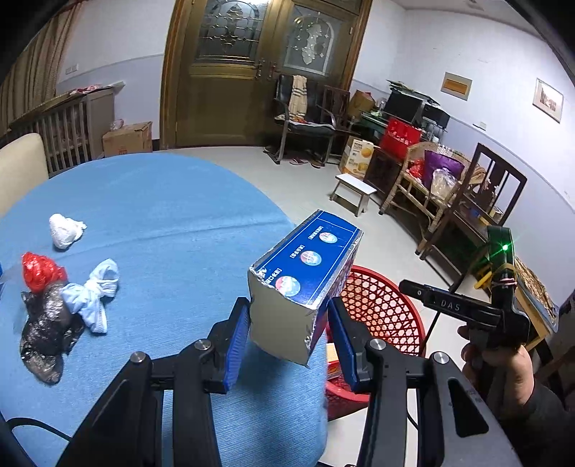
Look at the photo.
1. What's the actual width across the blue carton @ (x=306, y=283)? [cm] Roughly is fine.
4
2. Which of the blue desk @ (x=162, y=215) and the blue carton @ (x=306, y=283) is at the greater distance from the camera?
blue desk
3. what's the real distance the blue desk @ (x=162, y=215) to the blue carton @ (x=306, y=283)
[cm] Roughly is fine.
31
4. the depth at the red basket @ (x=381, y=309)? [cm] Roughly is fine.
37
